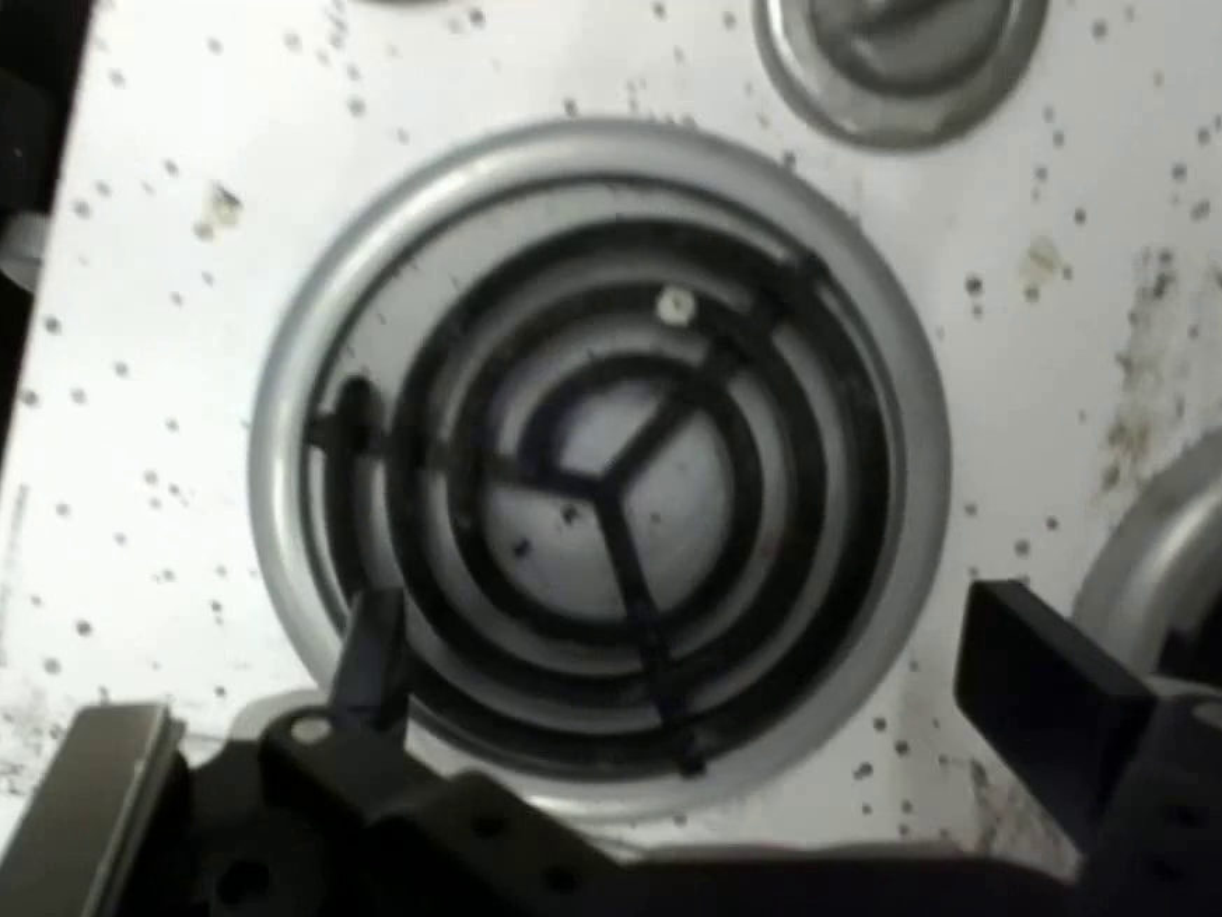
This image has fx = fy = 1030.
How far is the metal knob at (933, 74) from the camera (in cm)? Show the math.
Actual size ≈ 4.8 cm
Endpoints: (771, 74), (1022, 74)
Size in pixels = 1022 − 771 = 251 px
Distance = focal length × actual size / size in pixels = 1030 × 4.8 / 251 = 19.7 cm
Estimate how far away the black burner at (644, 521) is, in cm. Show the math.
Actual size ≈ 10.2 cm
Endpoints: (485, 277), (774, 720)
Size in pixels = √((774 − 485)² + (720 − 277)²) = 529 px
Distance = focal length × actual size / size in pixels = 1030 × 10.2 / 529 = 19.9 cm
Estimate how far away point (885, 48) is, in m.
0.188
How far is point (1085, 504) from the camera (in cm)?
21.4
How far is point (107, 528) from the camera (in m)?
0.204
